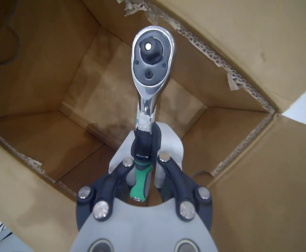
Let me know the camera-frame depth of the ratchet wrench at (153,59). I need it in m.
0.083 m.
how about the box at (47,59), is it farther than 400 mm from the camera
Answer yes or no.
No.
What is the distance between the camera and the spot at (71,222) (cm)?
15.2 cm.
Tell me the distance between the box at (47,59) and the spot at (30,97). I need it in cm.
7.4 cm.
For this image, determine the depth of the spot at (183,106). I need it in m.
0.259 m.
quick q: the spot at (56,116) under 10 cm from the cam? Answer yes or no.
No.
